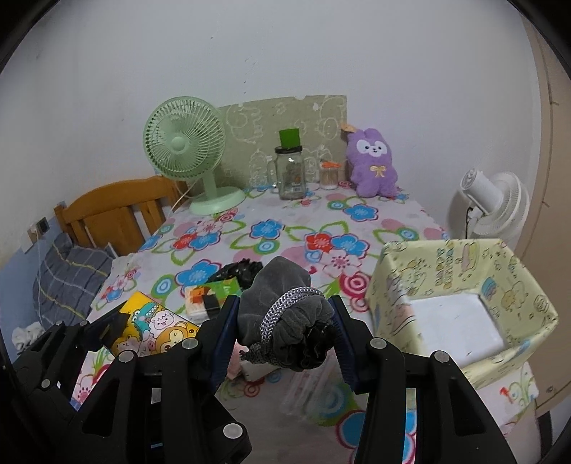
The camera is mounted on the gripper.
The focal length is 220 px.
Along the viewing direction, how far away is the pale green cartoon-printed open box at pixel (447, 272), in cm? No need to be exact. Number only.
22
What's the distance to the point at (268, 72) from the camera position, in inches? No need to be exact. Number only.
21
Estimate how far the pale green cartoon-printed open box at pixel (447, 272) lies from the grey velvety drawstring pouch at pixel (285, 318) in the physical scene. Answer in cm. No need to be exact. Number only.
24
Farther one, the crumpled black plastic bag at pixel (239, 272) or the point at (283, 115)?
point at (283, 115)
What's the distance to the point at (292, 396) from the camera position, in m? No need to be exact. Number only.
0.18
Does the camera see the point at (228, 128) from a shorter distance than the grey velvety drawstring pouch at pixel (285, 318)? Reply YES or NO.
NO.
